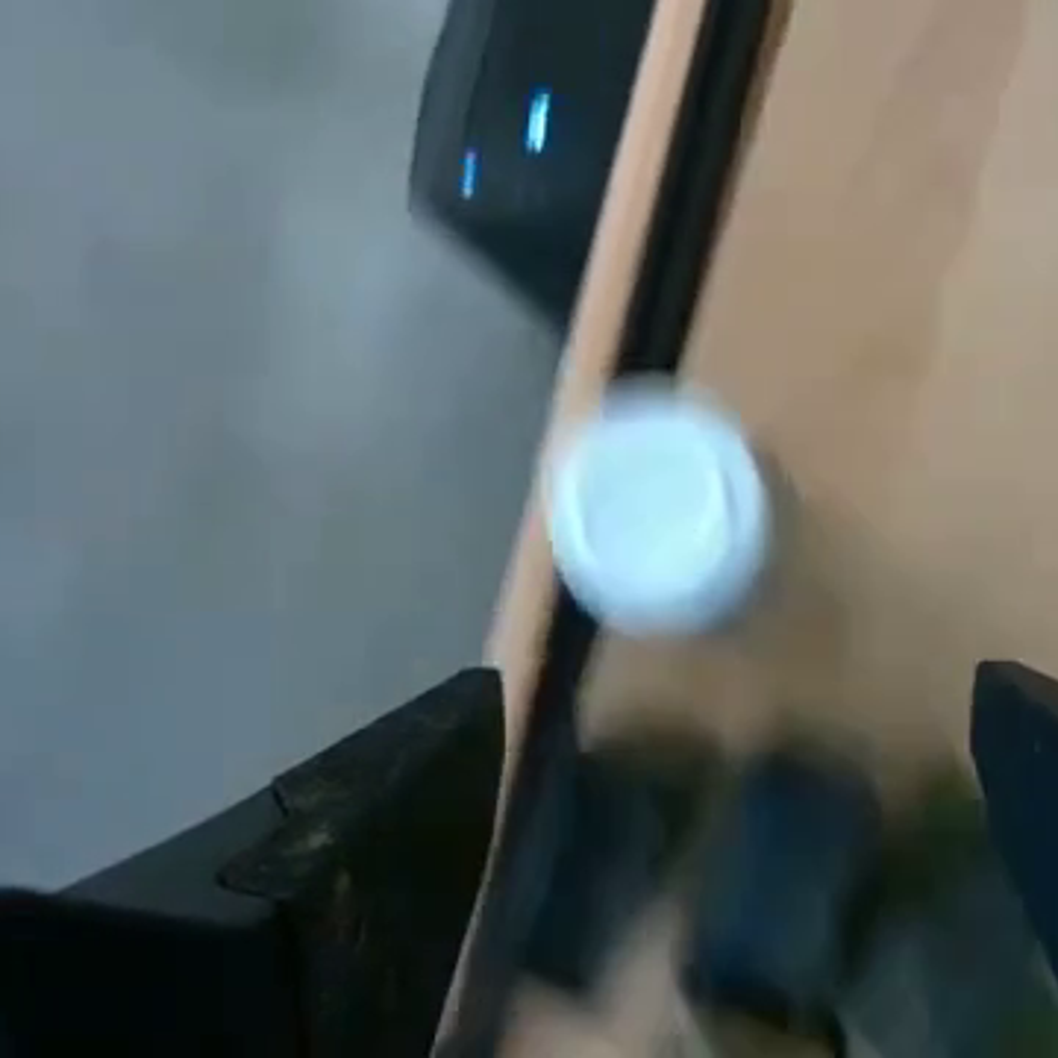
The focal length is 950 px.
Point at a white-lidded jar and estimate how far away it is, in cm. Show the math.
Position in the image: (656, 480)
Edge pixels: (548, 508), (768, 508)
Apparent size = 768 - 548 = 220 px
Physical size ~ 4.5 cm
Distance = focal length * physical size / apparent size = 950 * 4.5 / 220 = 19.4 cm
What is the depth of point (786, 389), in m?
0.29
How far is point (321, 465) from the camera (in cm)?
130.2
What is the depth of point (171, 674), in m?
1.33
